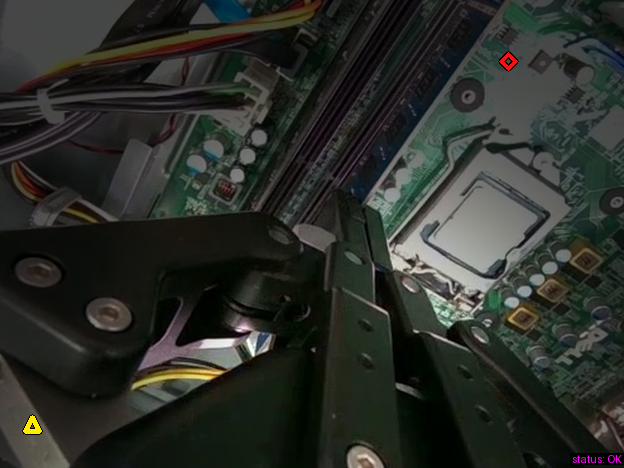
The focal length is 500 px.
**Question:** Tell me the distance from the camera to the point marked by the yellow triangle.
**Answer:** 2.7 inches

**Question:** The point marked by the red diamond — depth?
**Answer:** 6.9 inches

